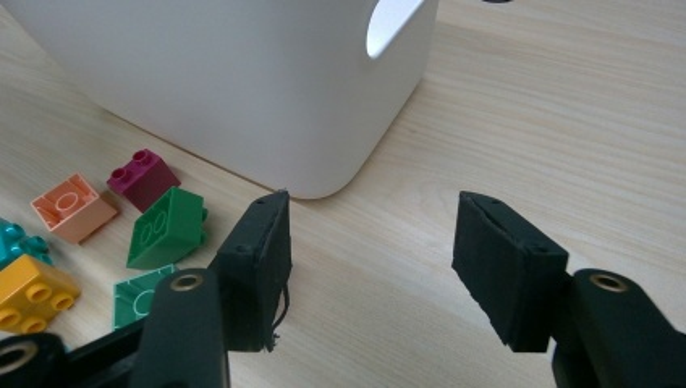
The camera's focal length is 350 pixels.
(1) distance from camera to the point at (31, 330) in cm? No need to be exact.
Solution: ~19 cm
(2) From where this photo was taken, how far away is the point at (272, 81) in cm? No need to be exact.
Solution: ~14 cm
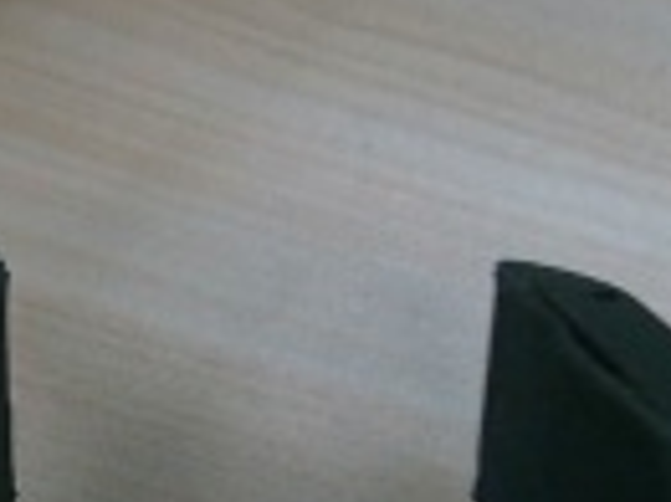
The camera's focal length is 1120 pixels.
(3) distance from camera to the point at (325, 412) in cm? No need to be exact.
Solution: ~12 cm
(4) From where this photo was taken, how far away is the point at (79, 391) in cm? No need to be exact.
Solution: ~12 cm
